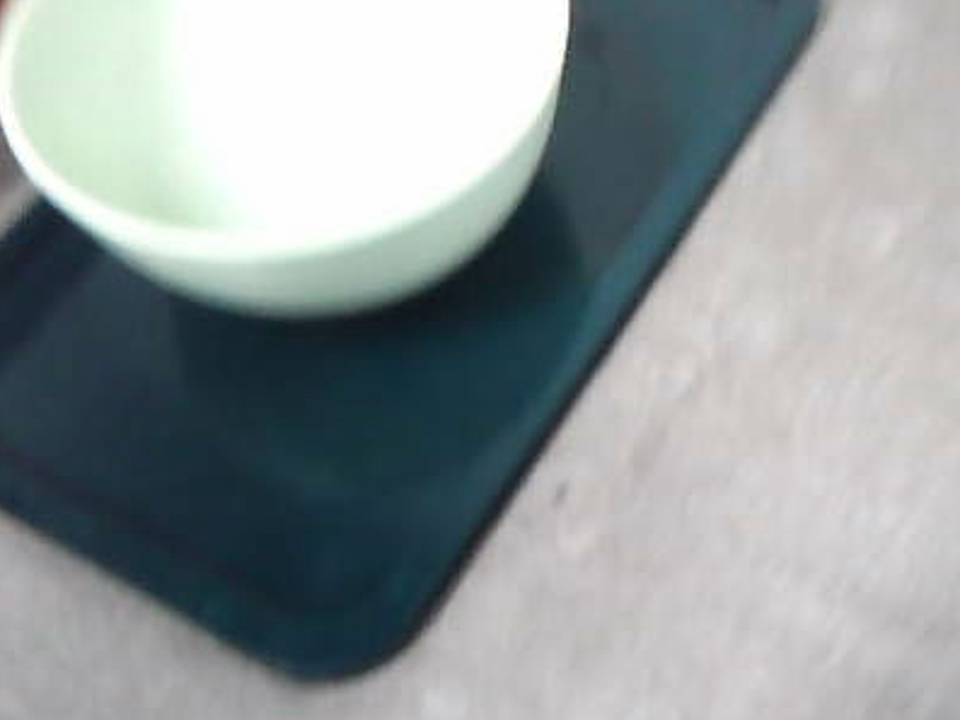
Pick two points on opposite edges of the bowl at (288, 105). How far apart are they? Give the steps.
True size ≈ 12.1 cm
Edges: (1, 126), (550, 126)
Size in the image = 550 − 1 = 549 px
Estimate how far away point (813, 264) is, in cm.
30.4
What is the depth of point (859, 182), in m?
0.316
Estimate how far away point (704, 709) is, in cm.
25.2
